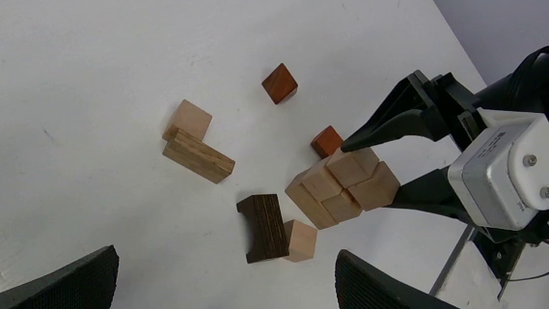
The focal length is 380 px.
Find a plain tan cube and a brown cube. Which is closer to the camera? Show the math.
Plain tan cube: pixel (301, 235), depth: about 36.1 cm
Brown cube: pixel (280, 85), depth: about 40.9 cm
Compare the depths: 36.1 < 40.9
Closer to the camera: plain tan cube
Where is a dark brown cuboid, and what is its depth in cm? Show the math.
Position in the image: (260, 209)
Edges: (256, 195), (268, 259)
Size in pixels = sqrt((268 - 256)^2 + (259 - 195)^2) = 65 px
Physical size: about 5.9 cm
Depth = focal length * physical size / size in pixels = 380 * 5.9 / 65 = 34.5 cm
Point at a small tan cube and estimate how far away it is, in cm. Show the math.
Position in the image: (189, 119)
Edges: (171, 118), (204, 134)
Size in pixels = sqrt((204 - 171)^2 + (134 - 118)^2) = 37 px
Physical size: about 3.2 cm
Depth = focal length * physical size / size in pixels = 380 * 3.2 / 37 = 32.9 cm
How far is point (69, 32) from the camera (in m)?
0.329
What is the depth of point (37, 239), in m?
0.275
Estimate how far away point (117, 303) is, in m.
0.291
